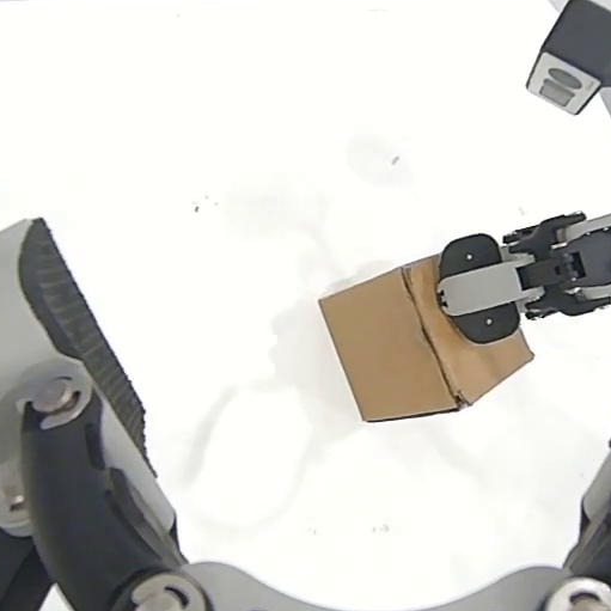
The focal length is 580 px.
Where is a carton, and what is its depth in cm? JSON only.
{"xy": [399, 352], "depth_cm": 32.0}
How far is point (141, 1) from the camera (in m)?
0.348
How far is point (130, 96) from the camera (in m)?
0.324
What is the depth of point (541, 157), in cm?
60.7
